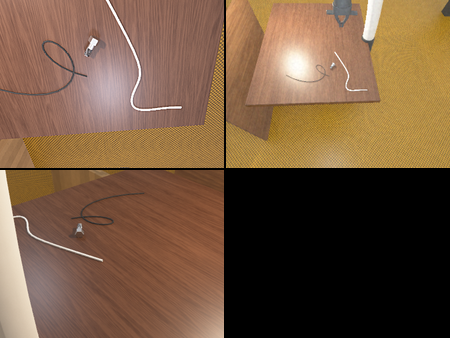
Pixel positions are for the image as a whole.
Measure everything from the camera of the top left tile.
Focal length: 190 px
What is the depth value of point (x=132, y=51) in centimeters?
38.6 centimetres.

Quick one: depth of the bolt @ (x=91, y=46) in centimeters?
36.4 centimetres.

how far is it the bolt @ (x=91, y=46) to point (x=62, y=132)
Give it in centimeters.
24.8 centimetres.

